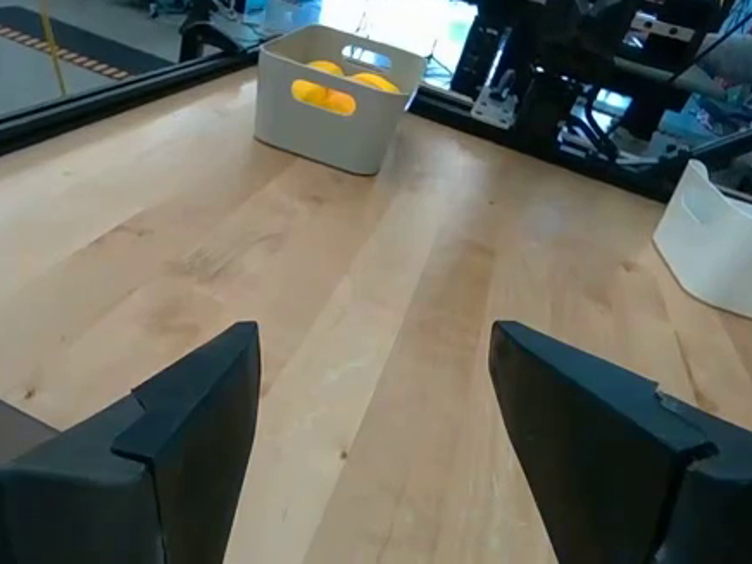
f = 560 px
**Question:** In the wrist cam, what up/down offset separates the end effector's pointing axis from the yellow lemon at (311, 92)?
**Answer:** 2.7 cm up

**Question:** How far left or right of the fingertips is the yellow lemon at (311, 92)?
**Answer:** 2.4 cm left

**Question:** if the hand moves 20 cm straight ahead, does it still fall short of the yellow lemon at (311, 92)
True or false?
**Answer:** True

